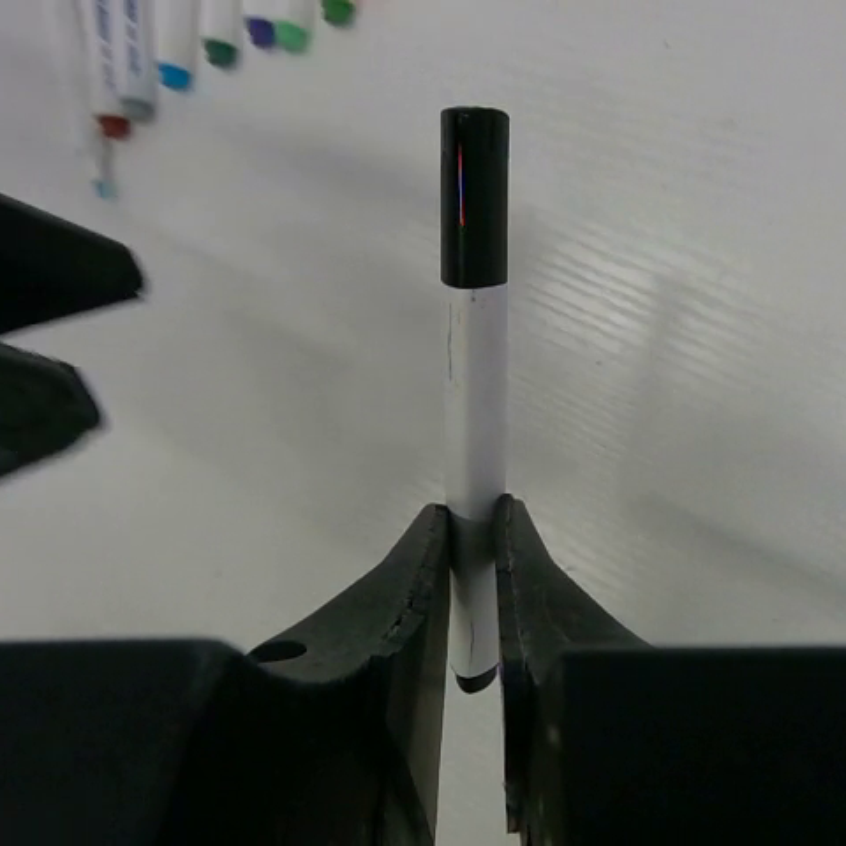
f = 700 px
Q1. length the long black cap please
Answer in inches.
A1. Roughly 1.2 in

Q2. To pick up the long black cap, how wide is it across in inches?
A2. Roughly 0.4 in

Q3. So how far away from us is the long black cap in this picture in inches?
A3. Roughly 4.5 in

